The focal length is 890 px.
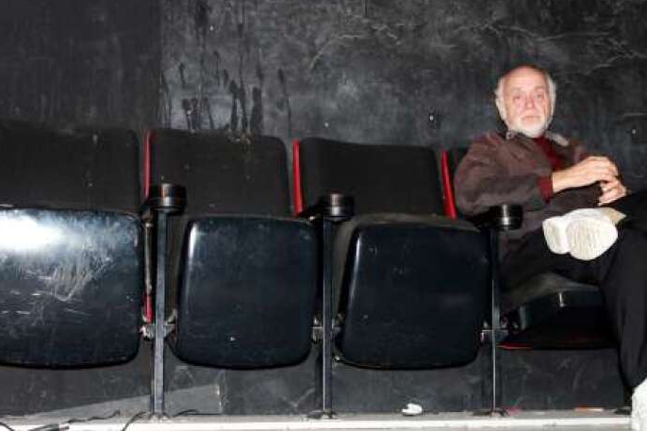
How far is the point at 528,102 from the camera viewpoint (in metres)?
2.54

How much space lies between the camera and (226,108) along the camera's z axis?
9.13 ft

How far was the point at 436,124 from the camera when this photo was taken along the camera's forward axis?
9.70 ft

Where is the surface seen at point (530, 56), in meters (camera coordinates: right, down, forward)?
(0.72, -0.55, 3.09)

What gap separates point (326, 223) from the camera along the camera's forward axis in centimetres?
204

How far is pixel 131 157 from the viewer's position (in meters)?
2.50

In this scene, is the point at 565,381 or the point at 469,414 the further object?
the point at 565,381

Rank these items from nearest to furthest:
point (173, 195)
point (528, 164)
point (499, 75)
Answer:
point (173, 195) → point (528, 164) → point (499, 75)

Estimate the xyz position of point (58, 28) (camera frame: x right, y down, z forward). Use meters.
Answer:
(-0.80, -0.57, 2.69)

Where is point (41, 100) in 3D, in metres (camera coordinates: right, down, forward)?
(-0.84, -0.34, 2.64)

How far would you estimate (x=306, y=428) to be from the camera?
1.85 meters

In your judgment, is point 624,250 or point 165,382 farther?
point 165,382

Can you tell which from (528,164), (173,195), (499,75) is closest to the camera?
(173,195)

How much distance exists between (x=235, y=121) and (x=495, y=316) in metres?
1.05

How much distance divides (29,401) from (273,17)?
1390mm

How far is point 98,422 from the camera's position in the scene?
187 centimetres

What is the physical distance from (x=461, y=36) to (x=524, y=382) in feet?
3.85

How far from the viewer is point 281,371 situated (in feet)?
8.74

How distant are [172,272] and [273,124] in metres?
0.87

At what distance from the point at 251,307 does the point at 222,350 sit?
115mm

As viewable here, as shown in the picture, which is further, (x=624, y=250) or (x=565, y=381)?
(x=565, y=381)

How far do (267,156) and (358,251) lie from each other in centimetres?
68

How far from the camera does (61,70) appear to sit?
267 cm
